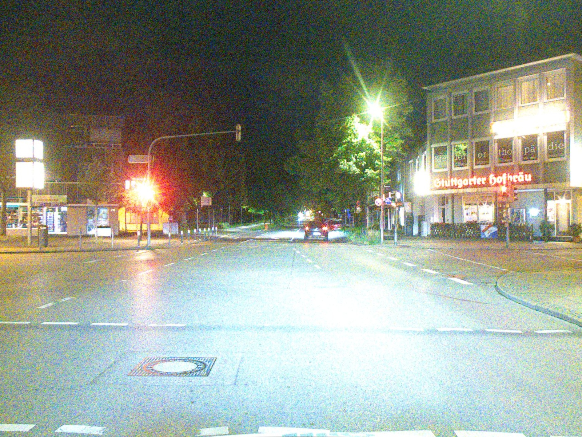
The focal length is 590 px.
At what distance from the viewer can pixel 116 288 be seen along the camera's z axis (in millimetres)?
12778

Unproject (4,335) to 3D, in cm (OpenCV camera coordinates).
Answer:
(-367, 143, 757)

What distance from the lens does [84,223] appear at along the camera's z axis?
52601 millimetres

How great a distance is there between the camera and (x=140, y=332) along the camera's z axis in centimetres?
785

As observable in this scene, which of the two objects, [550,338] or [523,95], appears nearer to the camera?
[550,338]

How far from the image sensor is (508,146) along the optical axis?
4192cm

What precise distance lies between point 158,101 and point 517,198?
3767 cm

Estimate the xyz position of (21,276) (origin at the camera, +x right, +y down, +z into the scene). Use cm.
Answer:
(-739, 151, 1623)

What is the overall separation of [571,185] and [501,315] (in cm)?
2667

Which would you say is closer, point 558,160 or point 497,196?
point 558,160

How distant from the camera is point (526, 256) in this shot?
79.0ft

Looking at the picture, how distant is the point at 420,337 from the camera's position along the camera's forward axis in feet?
25.3

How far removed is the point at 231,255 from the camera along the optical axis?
24.4m

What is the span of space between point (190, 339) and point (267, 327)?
1.27m

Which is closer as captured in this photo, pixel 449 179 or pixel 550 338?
pixel 550 338

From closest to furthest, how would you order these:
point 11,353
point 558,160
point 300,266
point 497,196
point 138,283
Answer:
point 11,353 → point 138,283 → point 300,266 → point 558,160 → point 497,196

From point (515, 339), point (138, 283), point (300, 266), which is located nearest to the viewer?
point (515, 339)

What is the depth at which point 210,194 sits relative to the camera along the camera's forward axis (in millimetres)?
60021

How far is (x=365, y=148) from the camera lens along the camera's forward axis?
128 feet

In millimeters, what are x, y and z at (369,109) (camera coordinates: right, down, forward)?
(5254, -6941, 39278)

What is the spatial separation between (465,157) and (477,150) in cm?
195

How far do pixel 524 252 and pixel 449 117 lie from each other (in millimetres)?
15221

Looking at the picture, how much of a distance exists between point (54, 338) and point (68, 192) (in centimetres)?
4690
